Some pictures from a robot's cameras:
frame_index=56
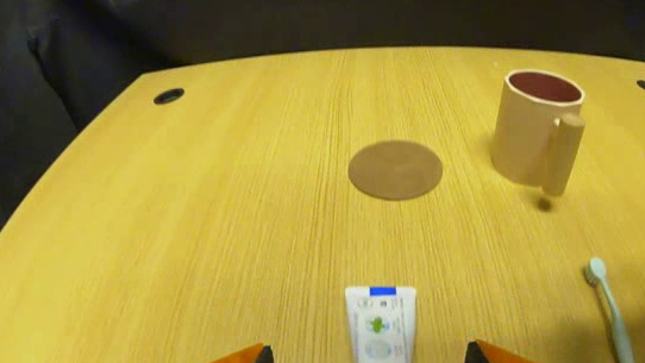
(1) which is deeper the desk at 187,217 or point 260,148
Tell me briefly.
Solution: Point 260,148 is farther.
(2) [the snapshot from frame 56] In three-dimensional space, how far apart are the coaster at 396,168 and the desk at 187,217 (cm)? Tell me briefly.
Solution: Estimated: 18.8 centimetres.
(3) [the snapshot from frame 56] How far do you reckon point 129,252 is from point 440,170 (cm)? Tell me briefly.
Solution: Estimated: 27.9 centimetres.
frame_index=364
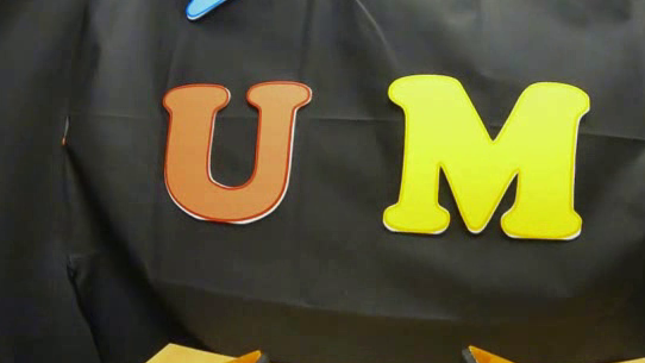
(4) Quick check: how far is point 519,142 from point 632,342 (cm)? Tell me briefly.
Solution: Around 54.2 centimetres.
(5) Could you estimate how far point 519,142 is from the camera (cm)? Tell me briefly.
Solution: Depth: 53.3 centimetres.
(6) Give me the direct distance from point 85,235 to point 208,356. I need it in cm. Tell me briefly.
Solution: About 39.2 centimetres apart.
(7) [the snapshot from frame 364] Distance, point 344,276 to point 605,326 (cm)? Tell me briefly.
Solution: About 51.7 centimetres.
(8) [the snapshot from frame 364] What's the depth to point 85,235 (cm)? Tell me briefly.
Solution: It's roughly 70.3 centimetres from the lens.
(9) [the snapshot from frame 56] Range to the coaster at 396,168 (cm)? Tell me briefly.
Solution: Looks like 32.9 centimetres.
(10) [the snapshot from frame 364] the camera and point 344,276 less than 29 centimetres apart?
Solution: nope
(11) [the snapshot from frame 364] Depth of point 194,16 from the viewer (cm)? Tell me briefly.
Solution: Its depth is about 65.7 centimetres.
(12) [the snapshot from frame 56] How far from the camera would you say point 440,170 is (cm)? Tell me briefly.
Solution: I'd say 32.0 centimetres.
